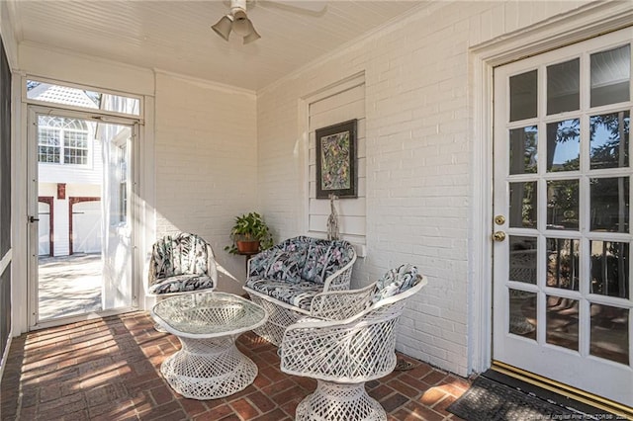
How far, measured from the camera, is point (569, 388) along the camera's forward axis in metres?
2.06

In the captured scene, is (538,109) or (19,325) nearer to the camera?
(538,109)

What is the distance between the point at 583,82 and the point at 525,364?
181 centimetres

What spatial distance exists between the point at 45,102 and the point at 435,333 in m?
4.16

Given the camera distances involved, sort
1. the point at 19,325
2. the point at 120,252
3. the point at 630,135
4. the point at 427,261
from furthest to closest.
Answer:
1. the point at 120,252
2. the point at 19,325
3. the point at 427,261
4. the point at 630,135

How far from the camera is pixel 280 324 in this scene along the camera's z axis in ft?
9.26

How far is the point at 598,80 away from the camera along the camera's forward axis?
6.42 feet

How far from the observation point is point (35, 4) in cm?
261

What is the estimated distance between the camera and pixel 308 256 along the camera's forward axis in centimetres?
334

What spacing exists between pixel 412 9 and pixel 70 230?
3943 millimetres

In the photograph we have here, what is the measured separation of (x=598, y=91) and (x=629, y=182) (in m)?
0.55

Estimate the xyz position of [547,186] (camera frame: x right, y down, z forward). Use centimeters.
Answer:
(147, -15, 217)

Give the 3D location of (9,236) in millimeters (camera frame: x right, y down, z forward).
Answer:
(-2533, 216, 2805)

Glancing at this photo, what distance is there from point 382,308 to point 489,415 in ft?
3.21

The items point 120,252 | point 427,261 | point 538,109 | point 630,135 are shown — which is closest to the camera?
point 630,135

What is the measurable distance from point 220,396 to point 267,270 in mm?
1303

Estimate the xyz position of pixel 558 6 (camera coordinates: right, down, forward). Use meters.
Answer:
(1.39, -1.17, 1.95)

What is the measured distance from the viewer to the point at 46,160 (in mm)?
3426

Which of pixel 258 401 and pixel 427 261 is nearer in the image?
pixel 258 401

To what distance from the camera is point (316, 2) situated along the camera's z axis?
2.09m

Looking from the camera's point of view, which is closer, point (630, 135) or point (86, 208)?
point (630, 135)

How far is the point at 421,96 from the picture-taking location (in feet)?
8.61

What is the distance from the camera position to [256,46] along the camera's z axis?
11.0 feet
